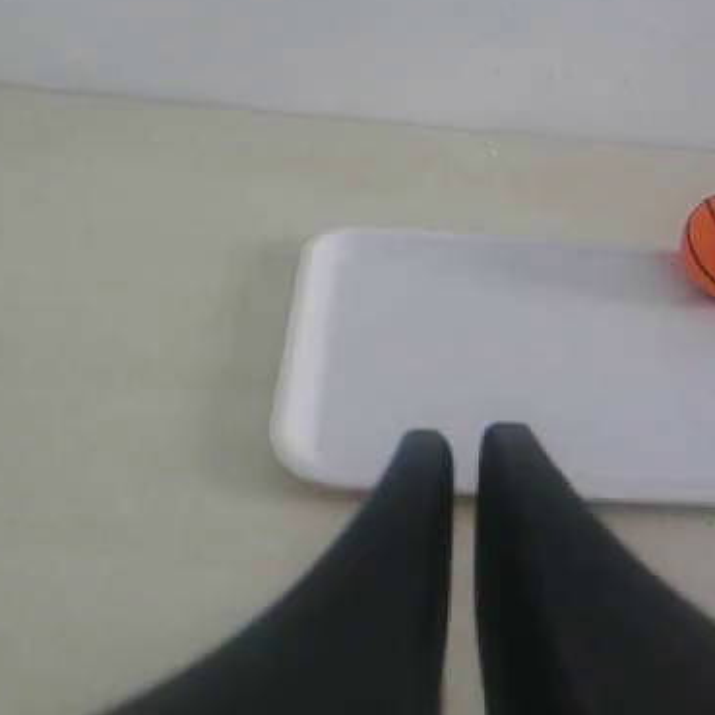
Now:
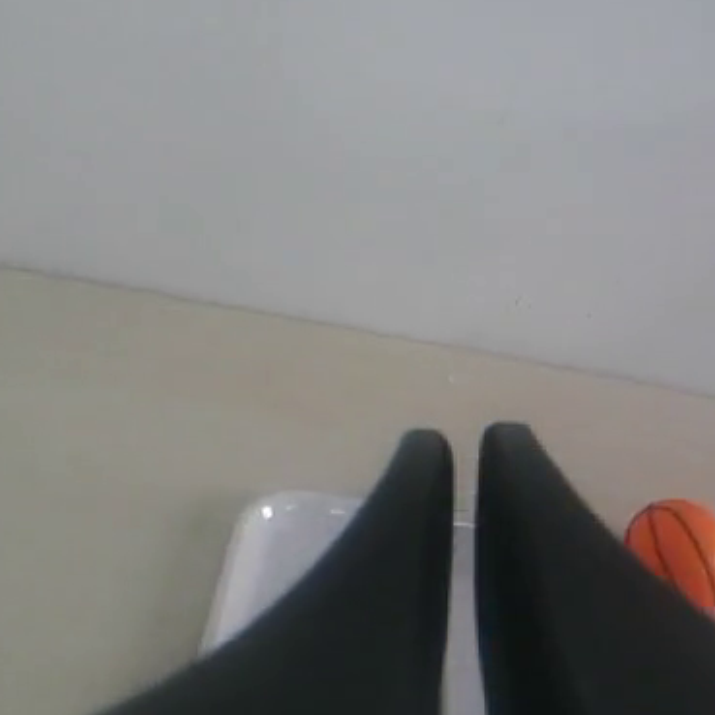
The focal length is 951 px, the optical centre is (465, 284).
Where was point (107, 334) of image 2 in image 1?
[150, 135]
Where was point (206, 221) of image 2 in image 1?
[231, 14]
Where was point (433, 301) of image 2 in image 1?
[465, 76]
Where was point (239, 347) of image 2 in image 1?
[280, 139]
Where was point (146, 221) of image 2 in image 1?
[173, 22]
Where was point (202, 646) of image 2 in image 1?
[283, 342]
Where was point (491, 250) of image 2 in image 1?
[517, 9]
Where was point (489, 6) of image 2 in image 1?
out of view
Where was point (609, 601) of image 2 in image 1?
on the gripper
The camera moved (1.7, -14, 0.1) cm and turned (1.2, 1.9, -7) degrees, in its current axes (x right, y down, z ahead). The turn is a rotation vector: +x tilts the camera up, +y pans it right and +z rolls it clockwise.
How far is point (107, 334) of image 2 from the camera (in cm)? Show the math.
In image 1: (150, 135)
Lens distortion: small
With the camera's turn undone = (150, 135) rotated by (-1.2, -1.9, 7) degrees = (135, 114)
Shift in y = 114 − 334 = -220 px
Pixels from centre = 114 − 284 = -170 px
Depth = (focal length × move down − pixels from centre × move ahead) / shift = (951 × (-14) − (-170) × 0.1) / (-220) = (-13314 − (-17)) / (-220) = -13297 / (-220) = 60.4 cm
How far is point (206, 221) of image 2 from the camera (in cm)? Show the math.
In image 1: (231, 14)
Lens distortion: small
With the camera's turn undone = (231, 14) rotated by (-1.2, -1.9, 7) degrees = (233, 5)
Shift in y = 5 − 221 = -216 px
Pixels from centre = 5 − 284 = -279 px
Depth = (focal length × move down − pixels from centre × move ahead) / shift = (951 × (-14) − (-279) × 0.1) / (-216) = (-13314 − (-27.9)) / (-216) = -13286.1 / (-216) = 61.5 cm
